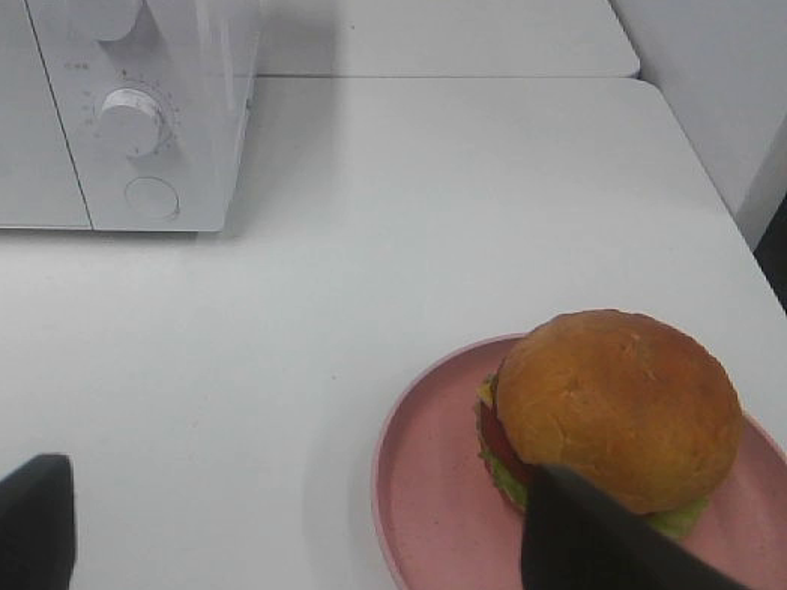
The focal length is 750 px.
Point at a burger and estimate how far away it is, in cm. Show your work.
Position in the image: (615, 412)
Endpoints: (480, 395), (737, 441)
Size in the image = sqrt((737 - 480)^2 + (441 - 395)^2) = 261 px
True size ≈ 11.5 cm
Distance = focal length * true size / size in the image = 750 * 11.5 / 261 = 33.0 cm
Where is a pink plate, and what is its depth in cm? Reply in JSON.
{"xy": [427, 494], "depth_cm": 38.5}
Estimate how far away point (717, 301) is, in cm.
48.4
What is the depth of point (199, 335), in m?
0.471
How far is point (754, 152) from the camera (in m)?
0.519
